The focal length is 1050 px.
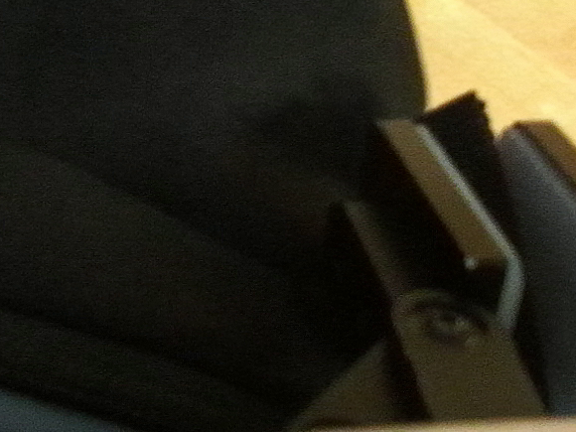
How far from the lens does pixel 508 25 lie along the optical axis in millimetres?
236

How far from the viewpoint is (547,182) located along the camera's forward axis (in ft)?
0.488

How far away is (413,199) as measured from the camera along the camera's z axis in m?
0.145

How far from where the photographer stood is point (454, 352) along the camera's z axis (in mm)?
118

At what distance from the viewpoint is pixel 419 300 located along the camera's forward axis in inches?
4.97

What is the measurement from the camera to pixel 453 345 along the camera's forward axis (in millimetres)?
119

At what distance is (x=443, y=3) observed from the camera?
0.232 metres

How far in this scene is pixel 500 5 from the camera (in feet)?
0.762
